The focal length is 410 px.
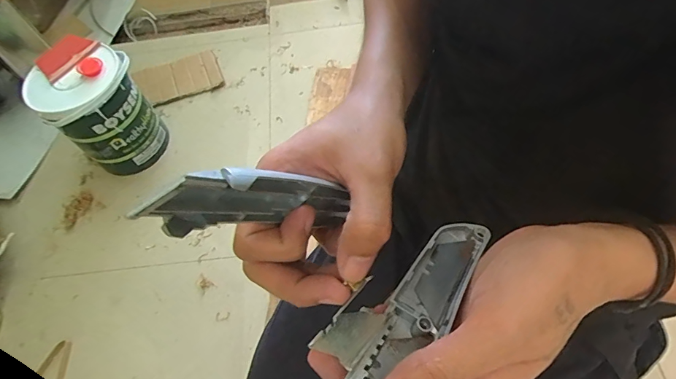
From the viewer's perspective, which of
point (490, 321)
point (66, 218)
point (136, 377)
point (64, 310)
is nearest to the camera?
point (490, 321)

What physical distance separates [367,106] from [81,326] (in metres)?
0.766

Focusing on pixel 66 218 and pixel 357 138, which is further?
pixel 66 218

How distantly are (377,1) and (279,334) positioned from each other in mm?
400

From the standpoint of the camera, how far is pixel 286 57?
986 millimetres

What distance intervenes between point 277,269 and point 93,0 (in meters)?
1.344

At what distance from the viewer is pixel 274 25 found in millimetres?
1038

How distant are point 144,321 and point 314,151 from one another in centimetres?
67.4

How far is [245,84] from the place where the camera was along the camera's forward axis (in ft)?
3.129

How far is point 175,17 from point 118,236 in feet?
1.995

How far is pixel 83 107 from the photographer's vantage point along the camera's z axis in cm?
68.9

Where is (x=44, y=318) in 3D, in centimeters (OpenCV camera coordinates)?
(-53.9, 23.6, 75.2)

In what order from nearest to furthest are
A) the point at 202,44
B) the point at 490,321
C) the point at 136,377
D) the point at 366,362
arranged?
the point at 490,321, the point at 366,362, the point at 136,377, the point at 202,44

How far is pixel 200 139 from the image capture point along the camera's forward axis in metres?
0.906

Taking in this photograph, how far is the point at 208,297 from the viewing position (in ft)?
2.397

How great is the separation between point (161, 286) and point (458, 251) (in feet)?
2.207

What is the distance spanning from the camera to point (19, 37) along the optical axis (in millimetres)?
1063

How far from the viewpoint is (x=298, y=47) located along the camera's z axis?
0.999 m

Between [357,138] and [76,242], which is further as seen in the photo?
[76,242]

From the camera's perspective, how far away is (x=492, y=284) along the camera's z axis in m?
0.163

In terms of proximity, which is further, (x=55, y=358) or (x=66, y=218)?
(x=66, y=218)

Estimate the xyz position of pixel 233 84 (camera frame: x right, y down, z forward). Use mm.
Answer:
(-242, -244, 954)

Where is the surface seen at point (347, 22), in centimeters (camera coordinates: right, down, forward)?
(2.5, -42.0, 102.7)
